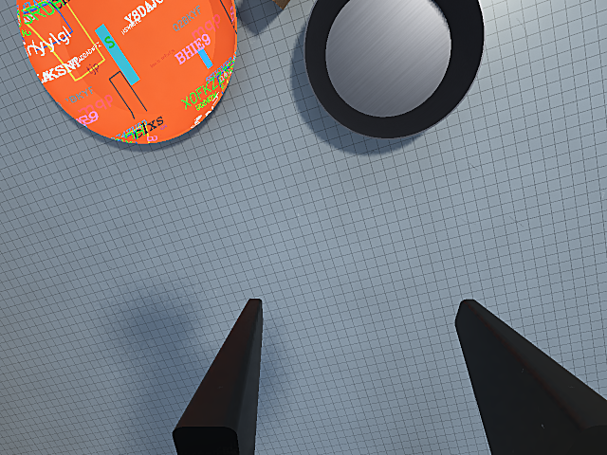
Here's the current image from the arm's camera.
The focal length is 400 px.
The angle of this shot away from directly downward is 20 degrees.
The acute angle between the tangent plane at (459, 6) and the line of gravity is 22 degrees.
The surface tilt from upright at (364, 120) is 25 degrees.
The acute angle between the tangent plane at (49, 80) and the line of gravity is 42 degrees.
